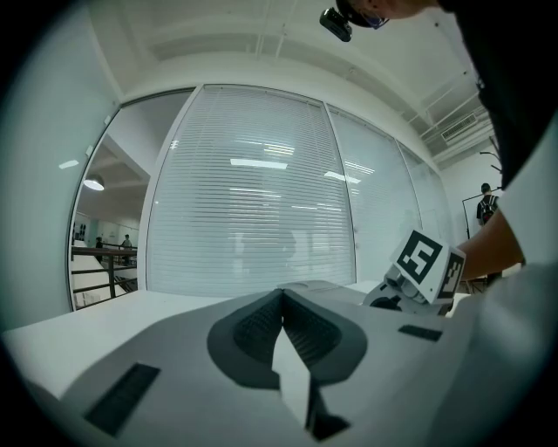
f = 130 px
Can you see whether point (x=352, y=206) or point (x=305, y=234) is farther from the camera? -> Point (x=352, y=206).
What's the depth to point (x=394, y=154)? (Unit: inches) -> 41.7 in.
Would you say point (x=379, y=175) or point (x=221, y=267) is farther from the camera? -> Point (x=379, y=175).
